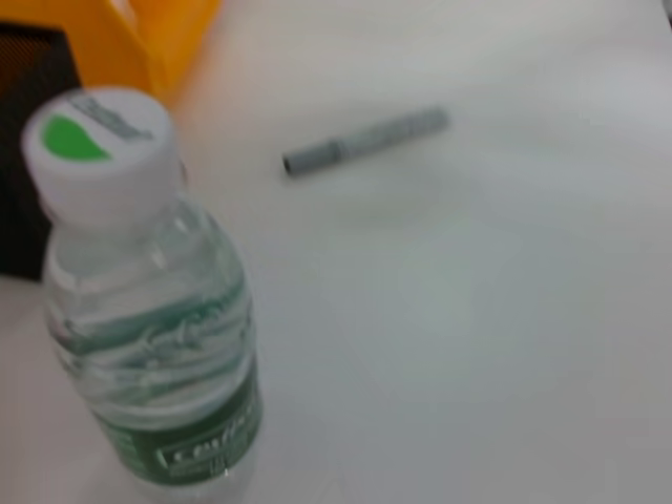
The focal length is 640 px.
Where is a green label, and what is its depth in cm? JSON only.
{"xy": [192, 454], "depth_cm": 21.8}
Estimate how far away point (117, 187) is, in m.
0.145
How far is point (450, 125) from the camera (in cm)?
41.8
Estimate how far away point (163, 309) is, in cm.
17.1
